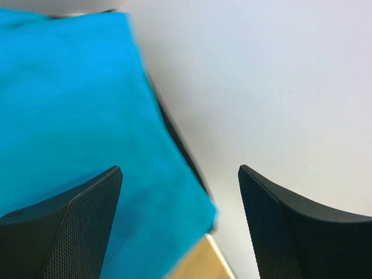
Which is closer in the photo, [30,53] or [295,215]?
[295,215]

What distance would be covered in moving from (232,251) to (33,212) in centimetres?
27.0

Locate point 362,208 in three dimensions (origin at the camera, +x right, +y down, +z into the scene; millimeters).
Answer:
(158, 61, 205)

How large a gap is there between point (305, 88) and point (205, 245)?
199 mm

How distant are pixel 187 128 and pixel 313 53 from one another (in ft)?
0.489

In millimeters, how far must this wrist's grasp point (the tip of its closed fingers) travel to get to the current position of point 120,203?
59

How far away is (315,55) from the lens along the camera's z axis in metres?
0.175

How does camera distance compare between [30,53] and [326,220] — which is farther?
[30,53]

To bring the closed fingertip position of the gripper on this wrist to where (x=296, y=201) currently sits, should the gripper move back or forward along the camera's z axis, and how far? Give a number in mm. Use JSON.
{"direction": "back", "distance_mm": 61}

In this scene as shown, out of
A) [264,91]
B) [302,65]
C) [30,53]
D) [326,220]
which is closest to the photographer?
[326,220]

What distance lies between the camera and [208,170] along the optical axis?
0.940 ft

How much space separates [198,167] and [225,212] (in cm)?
6.9

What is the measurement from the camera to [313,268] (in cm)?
6.6

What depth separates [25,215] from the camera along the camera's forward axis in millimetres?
73

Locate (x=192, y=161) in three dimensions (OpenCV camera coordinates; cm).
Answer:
(0.7, 2.5, 28.1)

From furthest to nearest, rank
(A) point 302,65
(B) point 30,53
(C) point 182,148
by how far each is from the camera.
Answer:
(C) point 182,148 → (A) point 302,65 → (B) point 30,53

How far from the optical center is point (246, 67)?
208 mm

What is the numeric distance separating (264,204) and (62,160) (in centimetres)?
12.8

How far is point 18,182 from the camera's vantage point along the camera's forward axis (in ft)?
0.438

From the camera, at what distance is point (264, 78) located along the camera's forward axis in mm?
204

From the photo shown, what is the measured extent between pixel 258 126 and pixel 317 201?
0.309ft

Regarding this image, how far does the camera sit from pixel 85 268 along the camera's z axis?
99 millimetres

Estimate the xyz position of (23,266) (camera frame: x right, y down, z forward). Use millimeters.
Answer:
(-47, 35, 65)

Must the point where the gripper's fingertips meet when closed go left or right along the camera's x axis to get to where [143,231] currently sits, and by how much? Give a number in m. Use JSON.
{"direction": "left", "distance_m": 0.030}

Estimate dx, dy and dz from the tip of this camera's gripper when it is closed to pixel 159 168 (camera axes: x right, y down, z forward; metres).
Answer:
(-0.019, 0.005, 0.050)

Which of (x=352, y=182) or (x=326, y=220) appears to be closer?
(x=326, y=220)

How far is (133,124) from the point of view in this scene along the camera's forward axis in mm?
189
